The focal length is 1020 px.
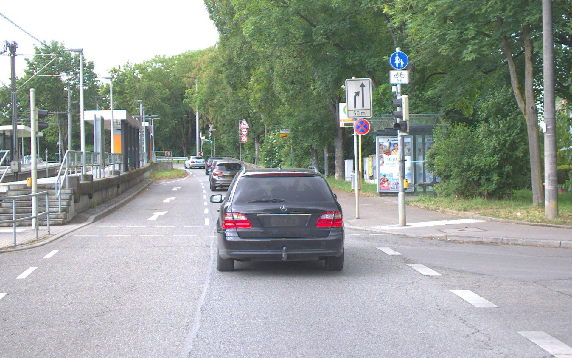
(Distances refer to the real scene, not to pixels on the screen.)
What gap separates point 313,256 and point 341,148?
49.1 metres

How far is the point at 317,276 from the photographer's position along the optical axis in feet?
46.3

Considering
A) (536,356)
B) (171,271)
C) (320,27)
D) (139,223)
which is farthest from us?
(320,27)

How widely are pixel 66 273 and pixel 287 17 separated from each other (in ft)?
86.9

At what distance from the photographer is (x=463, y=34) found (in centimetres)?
2561

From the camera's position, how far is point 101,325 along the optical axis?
9507mm

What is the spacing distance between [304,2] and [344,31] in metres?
2.36

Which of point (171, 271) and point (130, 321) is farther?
point (171, 271)

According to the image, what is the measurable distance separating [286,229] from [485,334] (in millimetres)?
4375

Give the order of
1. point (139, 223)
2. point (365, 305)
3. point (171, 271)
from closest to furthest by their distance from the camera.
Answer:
point (365, 305), point (171, 271), point (139, 223)

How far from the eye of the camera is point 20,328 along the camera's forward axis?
30.4ft

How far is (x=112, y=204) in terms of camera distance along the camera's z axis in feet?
112

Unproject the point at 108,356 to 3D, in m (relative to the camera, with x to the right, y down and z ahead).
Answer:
(-1.37, 1.40, 7.95)

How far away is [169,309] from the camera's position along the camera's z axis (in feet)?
34.7

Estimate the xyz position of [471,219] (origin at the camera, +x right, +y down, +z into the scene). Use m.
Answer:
(4.53, 1.06, 24.66)

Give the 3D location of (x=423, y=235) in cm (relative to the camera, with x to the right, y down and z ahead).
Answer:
(297, 127, 2174)

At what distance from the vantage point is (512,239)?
19161mm

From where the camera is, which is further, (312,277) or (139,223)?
(139,223)

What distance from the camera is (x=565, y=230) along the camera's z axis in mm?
21363

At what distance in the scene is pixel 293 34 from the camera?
137 feet

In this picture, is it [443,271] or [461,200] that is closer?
[443,271]

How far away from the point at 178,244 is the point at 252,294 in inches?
295

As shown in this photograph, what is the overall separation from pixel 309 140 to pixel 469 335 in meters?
51.6
